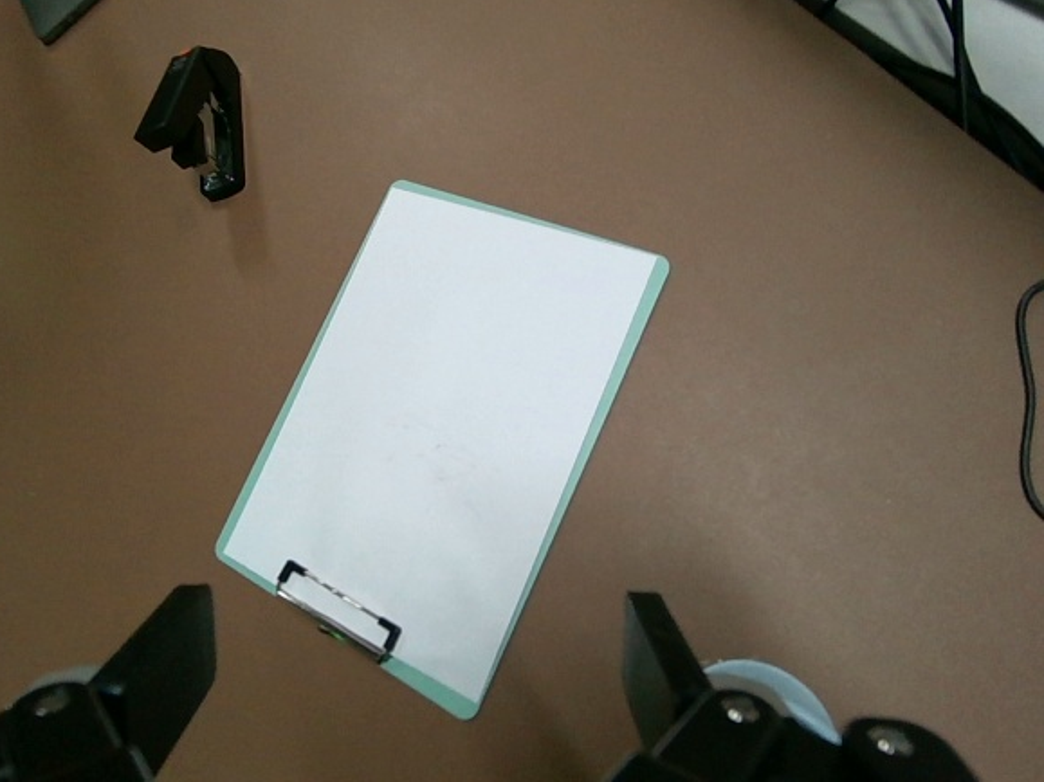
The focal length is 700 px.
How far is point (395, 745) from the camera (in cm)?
42.1
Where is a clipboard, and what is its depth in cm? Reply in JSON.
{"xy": [408, 489], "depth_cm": 46.1}
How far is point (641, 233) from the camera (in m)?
0.456
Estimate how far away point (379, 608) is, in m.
0.445
